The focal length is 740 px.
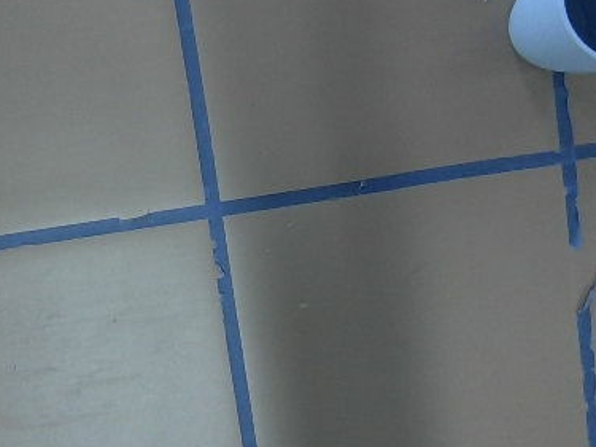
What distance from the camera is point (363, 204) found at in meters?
0.498

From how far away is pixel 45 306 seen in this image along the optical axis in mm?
485

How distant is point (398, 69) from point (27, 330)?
0.302 metres

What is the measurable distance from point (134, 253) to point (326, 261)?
12.9 cm

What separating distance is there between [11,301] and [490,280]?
32.4 cm

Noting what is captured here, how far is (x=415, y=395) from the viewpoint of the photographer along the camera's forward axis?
0.513m

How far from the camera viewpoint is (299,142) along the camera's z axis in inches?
19.31

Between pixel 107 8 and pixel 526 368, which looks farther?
pixel 526 368

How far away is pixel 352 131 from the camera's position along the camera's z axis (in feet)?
1.617

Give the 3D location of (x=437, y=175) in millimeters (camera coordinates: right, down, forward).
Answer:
(92, -32, 501)

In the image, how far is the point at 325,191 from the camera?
49.5 cm

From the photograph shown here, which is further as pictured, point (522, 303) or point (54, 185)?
point (522, 303)

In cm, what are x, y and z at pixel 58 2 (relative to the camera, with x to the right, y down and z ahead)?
(-15.5, -14.3, 46.8)

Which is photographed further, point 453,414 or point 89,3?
point 453,414

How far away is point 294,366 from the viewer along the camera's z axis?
0.504 m

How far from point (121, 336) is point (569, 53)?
0.325 metres

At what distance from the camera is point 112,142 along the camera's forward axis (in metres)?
0.480

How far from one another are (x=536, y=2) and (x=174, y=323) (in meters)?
0.298

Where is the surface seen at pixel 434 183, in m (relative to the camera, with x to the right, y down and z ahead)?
(0.090, -0.026, 0.501)

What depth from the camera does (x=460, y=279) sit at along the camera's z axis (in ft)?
1.668

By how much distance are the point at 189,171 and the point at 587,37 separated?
0.273 m
